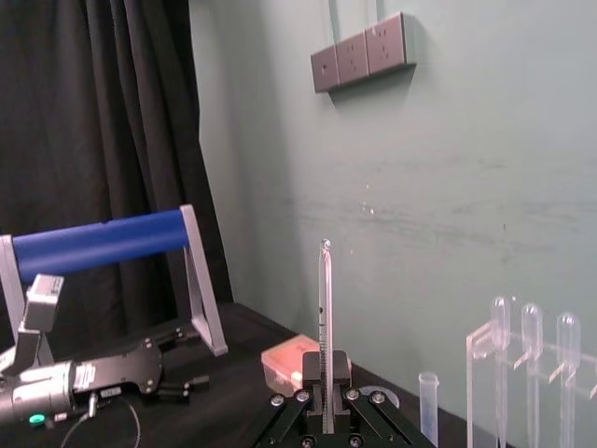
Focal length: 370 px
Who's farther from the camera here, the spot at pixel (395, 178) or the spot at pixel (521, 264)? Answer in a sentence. Of the two, the spot at pixel (395, 178) and the spot at pixel (521, 264), the farther is the spot at pixel (395, 178).
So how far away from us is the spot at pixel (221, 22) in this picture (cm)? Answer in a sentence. Judging by eye, the spot at pixel (221, 22) is 120.7 centimetres from the camera.
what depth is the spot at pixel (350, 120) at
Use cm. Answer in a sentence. Seen from the camera, the spot at pixel (350, 120) lies at a depth of 85.5 centimetres.
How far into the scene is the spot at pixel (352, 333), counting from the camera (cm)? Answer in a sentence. The spot at pixel (352, 333) is at a depth of 103.3 centimetres.
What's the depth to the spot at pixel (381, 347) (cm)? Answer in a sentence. The spot at pixel (381, 347) has a depth from the camera of 94.5 centimetres.
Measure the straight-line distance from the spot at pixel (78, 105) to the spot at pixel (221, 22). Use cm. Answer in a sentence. The real-world distance between the spot at pixel (78, 105) and the spot at pixel (221, 22) is approximately 52.3 centimetres.
